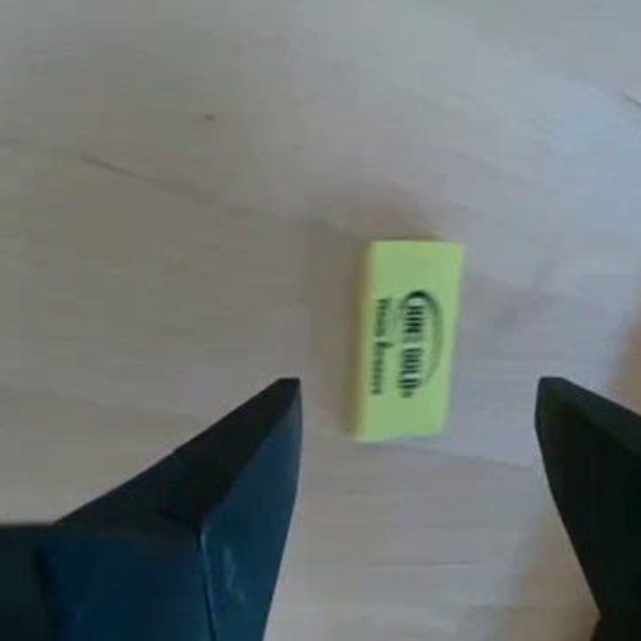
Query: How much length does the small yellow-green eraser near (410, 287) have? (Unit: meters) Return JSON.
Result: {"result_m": 0.047}
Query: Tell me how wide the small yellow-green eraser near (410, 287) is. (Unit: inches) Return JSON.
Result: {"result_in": 0.9}
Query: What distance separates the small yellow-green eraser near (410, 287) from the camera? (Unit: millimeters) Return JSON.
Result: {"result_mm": 129}
